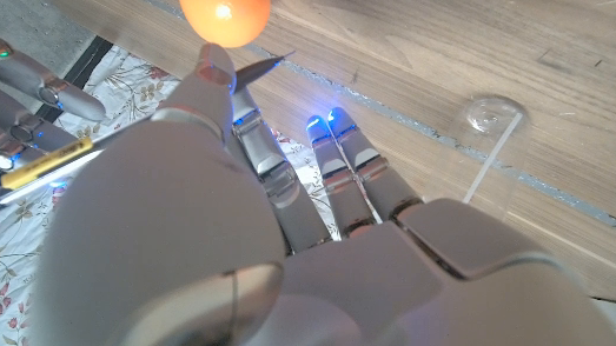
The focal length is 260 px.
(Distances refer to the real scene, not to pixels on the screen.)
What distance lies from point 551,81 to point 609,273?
38.0 centimetres

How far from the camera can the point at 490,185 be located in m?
0.23

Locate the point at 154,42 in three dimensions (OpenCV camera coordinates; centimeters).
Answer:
(-30.0, -23.3, 52.6)

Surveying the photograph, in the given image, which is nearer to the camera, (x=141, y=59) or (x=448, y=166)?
(x=448, y=166)

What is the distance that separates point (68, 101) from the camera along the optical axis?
16.8 cm

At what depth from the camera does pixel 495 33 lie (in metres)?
0.18

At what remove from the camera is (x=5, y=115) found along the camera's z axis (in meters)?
0.15

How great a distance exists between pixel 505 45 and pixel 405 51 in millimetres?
73

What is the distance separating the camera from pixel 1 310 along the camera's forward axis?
548mm

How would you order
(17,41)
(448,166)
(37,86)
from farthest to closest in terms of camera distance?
(17,41), (448,166), (37,86)

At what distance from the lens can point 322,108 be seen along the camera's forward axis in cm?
40.3

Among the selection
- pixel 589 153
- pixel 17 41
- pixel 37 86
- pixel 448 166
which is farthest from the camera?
pixel 17 41

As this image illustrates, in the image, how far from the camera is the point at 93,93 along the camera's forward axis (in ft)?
2.18

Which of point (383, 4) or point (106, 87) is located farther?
point (106, 87)

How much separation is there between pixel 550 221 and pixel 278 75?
408 mm

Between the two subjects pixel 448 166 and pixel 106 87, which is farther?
pixel 106 87

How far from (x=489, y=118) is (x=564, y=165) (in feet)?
0.28

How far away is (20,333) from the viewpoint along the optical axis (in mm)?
533

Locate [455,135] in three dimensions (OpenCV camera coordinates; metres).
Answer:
(0.161, -0.037, 0.289)

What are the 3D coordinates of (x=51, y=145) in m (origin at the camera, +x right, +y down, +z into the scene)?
(-0.156, -0.015, 0.162)

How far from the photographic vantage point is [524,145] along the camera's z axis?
9.65 inches

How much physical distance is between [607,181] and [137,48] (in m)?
0.80

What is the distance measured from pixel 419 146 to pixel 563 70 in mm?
177
